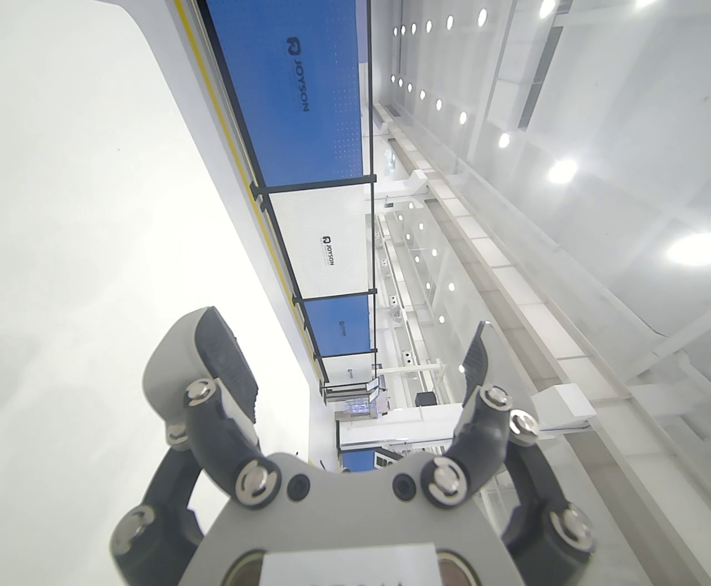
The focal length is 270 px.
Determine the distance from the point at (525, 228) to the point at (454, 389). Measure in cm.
Roughly 309.8 cm in a straight line.
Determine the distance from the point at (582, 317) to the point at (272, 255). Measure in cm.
Roughly 382.9 cm in a straight line.
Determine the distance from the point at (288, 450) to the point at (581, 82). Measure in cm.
Roughly 422.7 cm in a straight line.
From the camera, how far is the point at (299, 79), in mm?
1714 mm, roughly.
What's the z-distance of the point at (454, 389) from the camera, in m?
I'd estimate 4.955 m.
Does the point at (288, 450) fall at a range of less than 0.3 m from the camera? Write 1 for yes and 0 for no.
0
